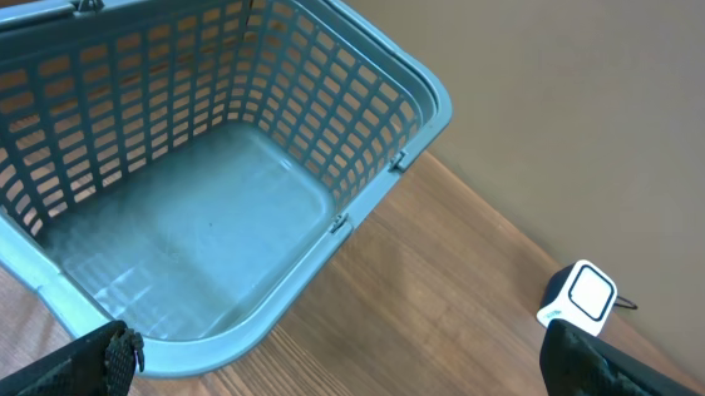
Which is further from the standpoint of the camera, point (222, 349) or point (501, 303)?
point (501, 303)

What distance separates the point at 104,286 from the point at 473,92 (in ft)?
2.20

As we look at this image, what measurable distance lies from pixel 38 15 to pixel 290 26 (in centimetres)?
29.6

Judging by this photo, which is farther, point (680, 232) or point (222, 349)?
point (680, 232)

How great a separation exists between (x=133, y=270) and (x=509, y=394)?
564 millimetres

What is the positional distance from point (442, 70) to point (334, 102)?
30.8cm

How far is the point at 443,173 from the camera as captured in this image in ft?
2.81

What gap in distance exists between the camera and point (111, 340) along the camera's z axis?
0.279 feet

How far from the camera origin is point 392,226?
0.71m

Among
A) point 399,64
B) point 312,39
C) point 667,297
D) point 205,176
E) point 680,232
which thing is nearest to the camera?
point 399,64

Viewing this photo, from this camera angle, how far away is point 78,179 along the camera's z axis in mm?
452

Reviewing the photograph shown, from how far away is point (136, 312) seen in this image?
17.80 inches

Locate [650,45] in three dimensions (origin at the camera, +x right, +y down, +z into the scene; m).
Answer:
(0.428, -0.220, 0.593)

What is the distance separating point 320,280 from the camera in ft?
1.96

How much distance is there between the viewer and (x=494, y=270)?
75.7 cm

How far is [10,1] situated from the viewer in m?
0.46

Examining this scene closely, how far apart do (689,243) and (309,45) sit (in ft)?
2.34

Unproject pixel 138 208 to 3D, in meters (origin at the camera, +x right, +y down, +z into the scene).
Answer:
(-0.277, 0.014, 0.515)

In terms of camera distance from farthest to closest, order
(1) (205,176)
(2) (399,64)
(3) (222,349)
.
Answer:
(1) (205,176), (2) (399,64), (3) (222,349)

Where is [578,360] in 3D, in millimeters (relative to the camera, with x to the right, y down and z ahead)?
(45, 32, 81)

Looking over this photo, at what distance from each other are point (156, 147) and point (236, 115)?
0.15m

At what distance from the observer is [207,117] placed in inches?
23.46
